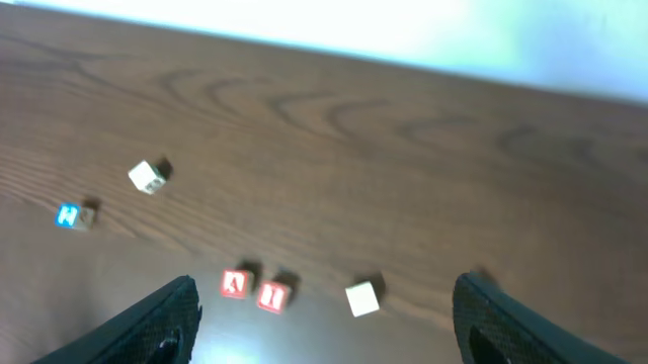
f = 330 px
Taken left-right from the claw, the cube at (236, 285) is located 10.5 centimeters to the left.
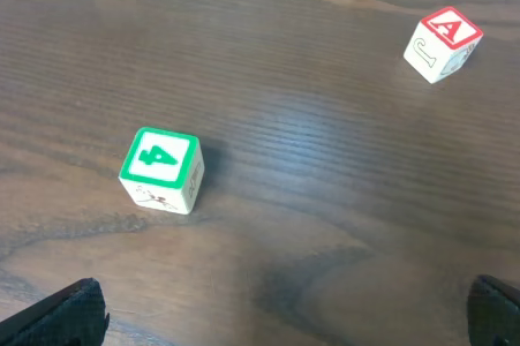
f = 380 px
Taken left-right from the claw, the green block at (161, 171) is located 5.4 centimeters to the left.
